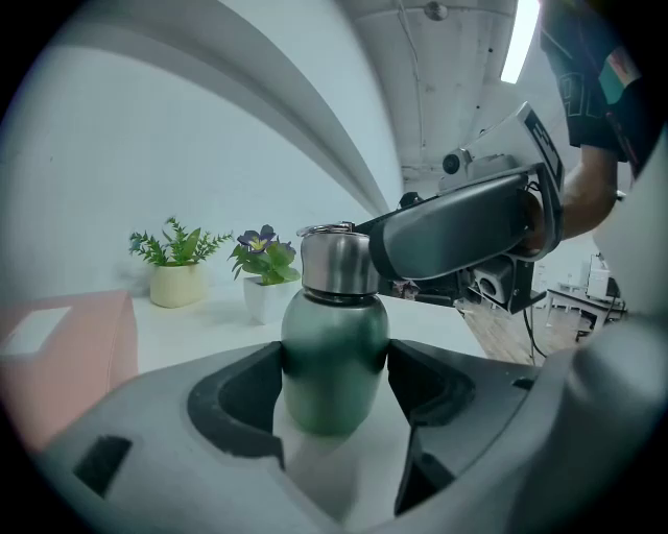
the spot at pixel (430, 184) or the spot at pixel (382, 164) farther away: The spot at pixel (430, 184).
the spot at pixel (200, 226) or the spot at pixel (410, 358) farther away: The spot at pixel (200, 226).
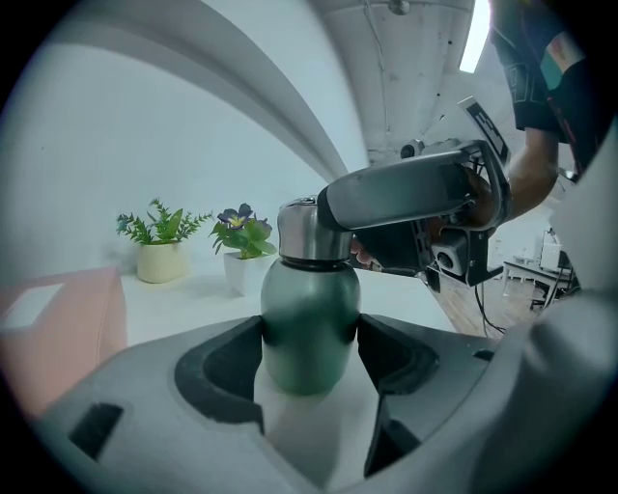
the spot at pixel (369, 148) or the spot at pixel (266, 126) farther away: The spot at pixel (369, 148).
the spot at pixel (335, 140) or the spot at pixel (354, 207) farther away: The spot at pixel (335, 140).
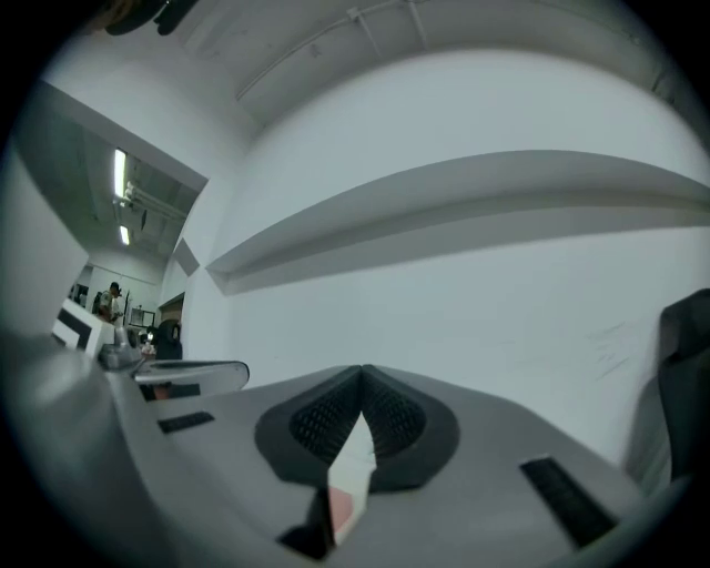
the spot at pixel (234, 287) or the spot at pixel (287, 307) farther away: The spot at pixel (234, 287).
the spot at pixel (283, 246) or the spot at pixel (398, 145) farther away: The spot at pixel (283, 246).
